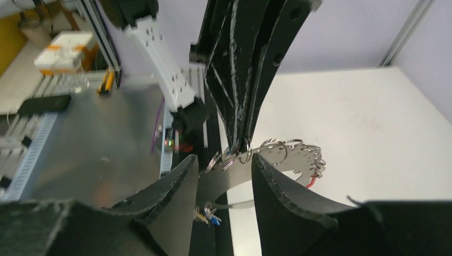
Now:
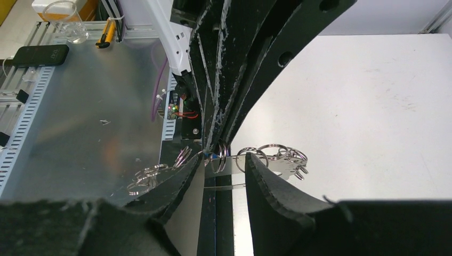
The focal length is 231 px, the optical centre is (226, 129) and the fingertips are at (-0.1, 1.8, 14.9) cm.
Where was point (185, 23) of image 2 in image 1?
[200, 61]
